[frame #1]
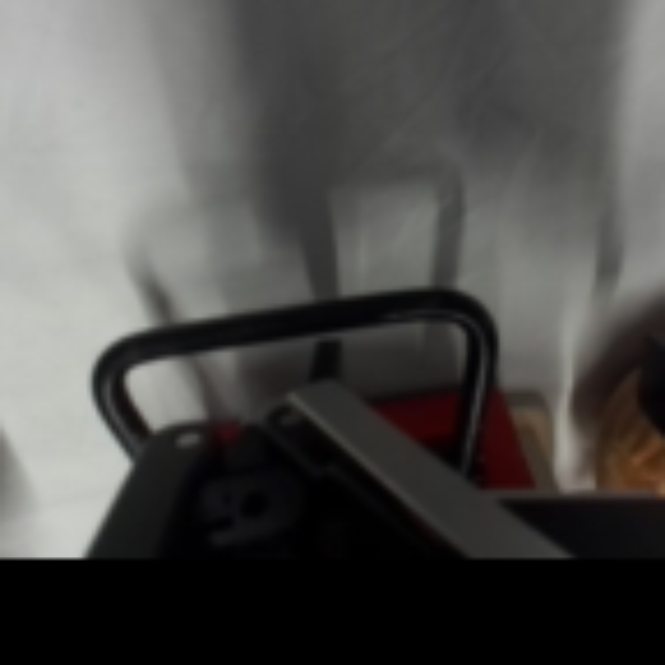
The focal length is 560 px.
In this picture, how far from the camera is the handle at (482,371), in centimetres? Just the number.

15

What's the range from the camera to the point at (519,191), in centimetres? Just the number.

16

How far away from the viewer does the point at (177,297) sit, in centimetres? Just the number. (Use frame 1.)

19

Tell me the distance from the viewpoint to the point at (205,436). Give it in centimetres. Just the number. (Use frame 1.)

11

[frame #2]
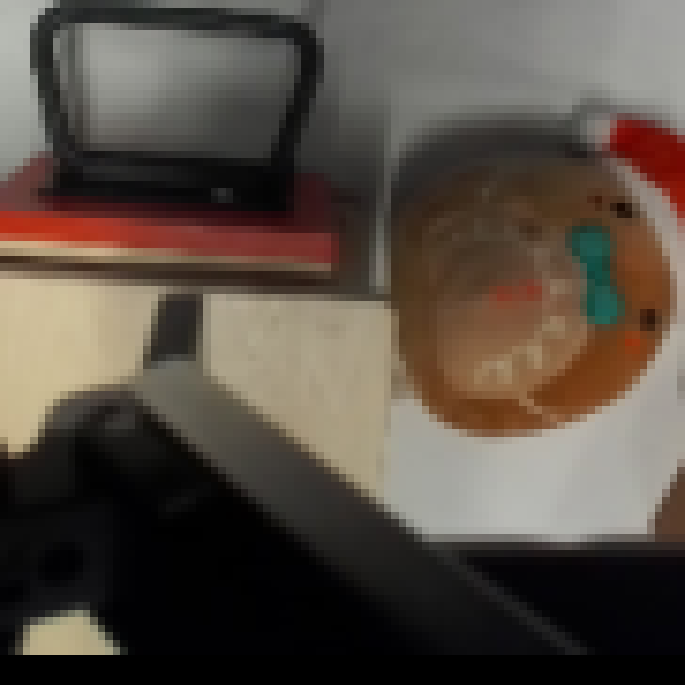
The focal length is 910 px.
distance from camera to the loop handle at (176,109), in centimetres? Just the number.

36

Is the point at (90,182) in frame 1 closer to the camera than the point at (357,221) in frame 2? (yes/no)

Yes

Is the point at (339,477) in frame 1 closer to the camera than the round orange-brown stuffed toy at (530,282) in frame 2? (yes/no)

Yes

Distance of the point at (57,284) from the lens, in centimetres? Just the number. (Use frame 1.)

18

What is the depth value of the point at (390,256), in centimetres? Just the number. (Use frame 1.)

18

